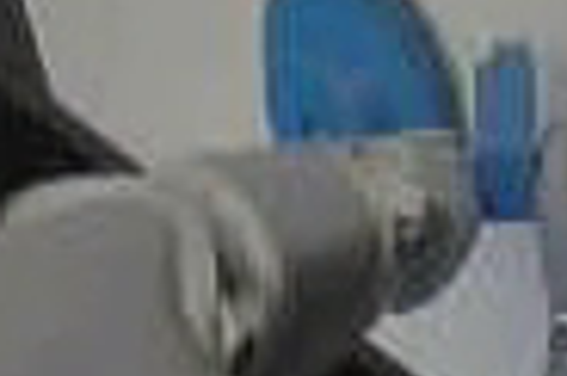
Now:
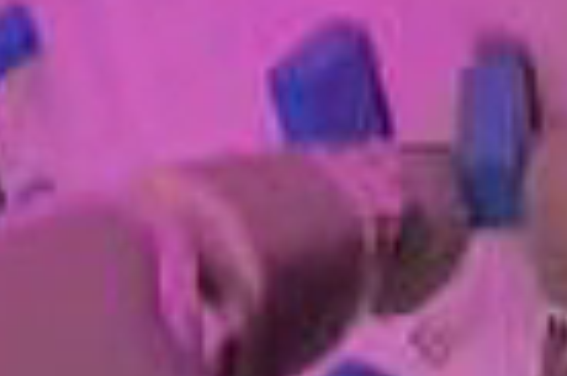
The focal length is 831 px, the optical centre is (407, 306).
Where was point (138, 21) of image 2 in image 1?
out of view
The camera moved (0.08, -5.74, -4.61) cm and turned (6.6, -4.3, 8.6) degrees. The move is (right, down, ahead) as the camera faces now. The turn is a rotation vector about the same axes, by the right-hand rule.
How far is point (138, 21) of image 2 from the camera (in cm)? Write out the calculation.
In image 1: out of view, so can't triangulate
Depth by eye ≈ 21.2 cm
